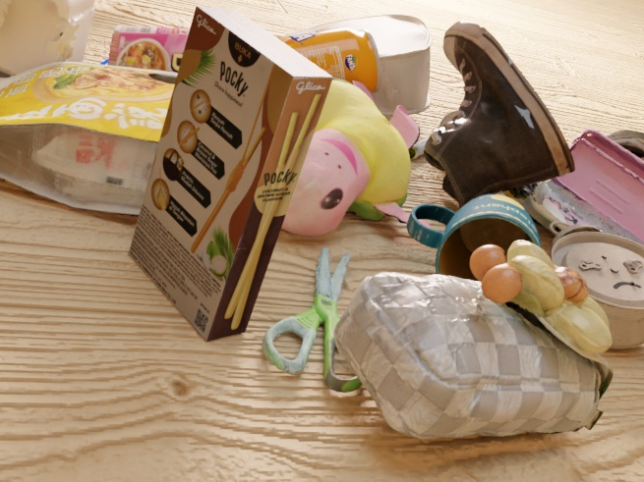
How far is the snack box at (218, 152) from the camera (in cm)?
57.6
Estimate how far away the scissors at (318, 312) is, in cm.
64.1
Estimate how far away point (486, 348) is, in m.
0.512
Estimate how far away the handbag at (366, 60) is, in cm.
106.0
